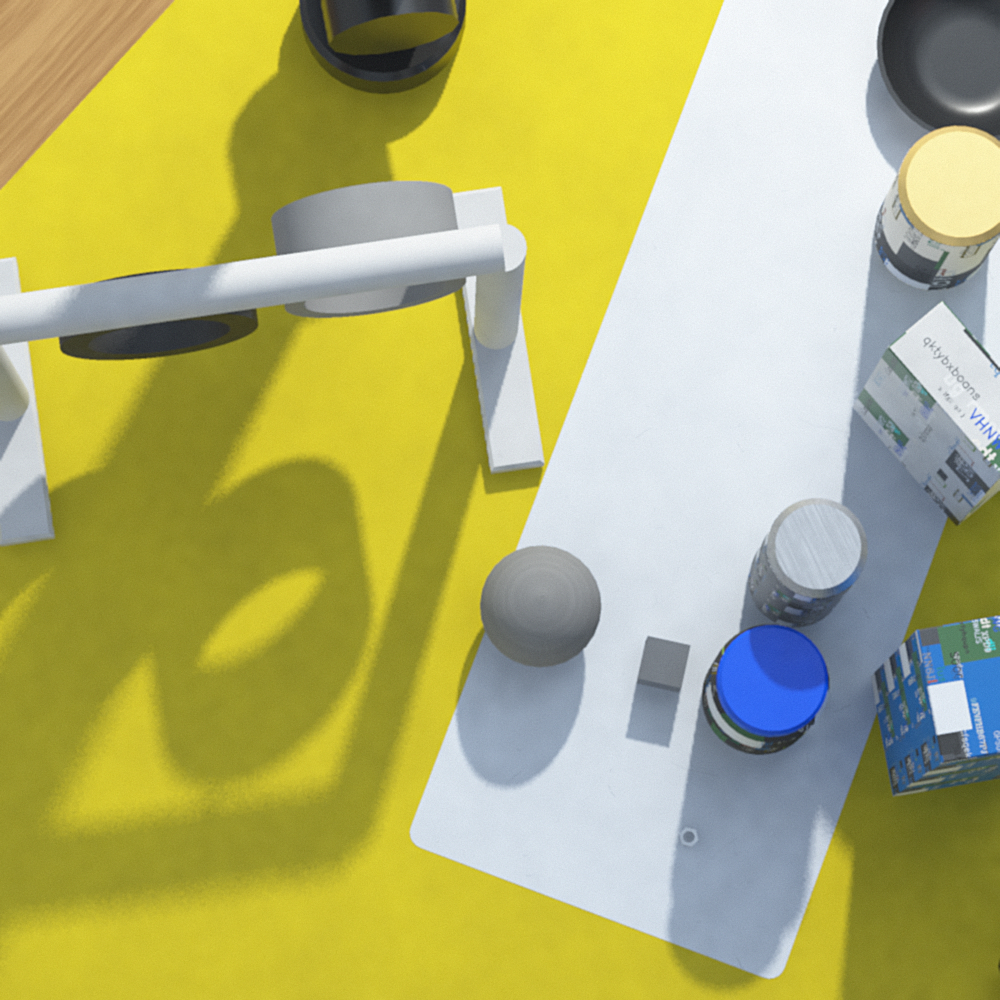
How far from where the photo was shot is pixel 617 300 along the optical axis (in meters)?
2.176

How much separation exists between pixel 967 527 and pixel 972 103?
0.797 feet

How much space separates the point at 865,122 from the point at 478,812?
0.450 meters

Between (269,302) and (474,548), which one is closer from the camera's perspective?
(269,302)

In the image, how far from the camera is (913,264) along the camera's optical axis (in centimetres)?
212.9

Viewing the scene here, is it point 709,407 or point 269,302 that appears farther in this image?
point 709,407

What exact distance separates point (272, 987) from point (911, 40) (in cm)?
64.4

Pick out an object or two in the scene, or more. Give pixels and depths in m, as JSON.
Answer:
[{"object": "block", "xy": [663, 664], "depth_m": 2.120}, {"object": "can", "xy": [942, 209], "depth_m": 2.062}]

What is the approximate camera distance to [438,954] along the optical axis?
211.8 cm

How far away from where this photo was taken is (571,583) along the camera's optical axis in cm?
208.9

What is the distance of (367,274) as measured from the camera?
194.6 cm

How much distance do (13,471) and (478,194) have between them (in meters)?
0.303

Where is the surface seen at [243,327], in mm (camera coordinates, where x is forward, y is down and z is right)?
(2054, -92, -136)

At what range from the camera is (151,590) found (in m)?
2.146

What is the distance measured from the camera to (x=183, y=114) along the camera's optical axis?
218.9 centimetres

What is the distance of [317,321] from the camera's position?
2.172m

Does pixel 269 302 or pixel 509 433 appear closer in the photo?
pixel 269 302

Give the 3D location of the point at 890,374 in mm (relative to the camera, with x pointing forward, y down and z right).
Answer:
(2034, -66, 206)
